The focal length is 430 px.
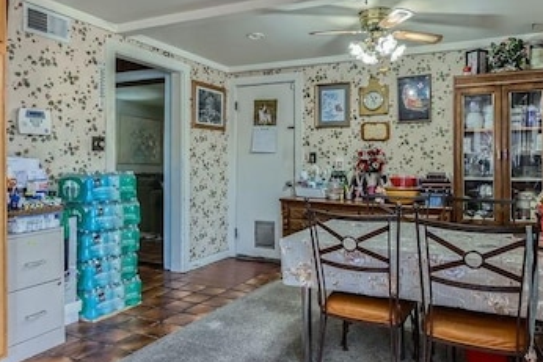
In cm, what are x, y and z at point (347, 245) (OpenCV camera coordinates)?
(38, 31, 209)

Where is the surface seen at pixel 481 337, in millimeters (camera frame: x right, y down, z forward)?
(902, 666, 1827)

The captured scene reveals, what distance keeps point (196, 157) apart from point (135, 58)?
1.28 metres

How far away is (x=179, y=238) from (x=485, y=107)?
3318 mm

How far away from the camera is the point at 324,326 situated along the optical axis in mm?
2330

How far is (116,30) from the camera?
380 centimetres

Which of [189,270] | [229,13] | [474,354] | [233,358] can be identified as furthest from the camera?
[189,270]

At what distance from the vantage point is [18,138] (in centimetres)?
310

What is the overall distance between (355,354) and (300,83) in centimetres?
322

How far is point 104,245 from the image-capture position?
3504 millimetres

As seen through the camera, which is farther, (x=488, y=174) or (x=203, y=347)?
(x=488, y=174)

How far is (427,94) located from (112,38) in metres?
3.11

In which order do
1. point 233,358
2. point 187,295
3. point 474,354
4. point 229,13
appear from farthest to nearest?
1. point 187,295
2. point 229,13
3. point 233,358
4. point 474,354

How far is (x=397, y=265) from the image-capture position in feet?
6.67

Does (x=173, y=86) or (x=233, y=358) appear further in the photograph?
(x=173, y=86)

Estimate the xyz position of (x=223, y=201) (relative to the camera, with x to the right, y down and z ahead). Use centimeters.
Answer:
(-58, 24, 538)

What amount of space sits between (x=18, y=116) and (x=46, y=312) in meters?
1.36

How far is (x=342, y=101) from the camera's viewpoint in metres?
4.79

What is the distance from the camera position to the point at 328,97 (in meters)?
4.86

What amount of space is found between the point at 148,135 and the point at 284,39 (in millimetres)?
2835

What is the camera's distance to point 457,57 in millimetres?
4160

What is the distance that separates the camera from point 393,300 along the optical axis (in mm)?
2118

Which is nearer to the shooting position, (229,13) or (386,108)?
(229,13)
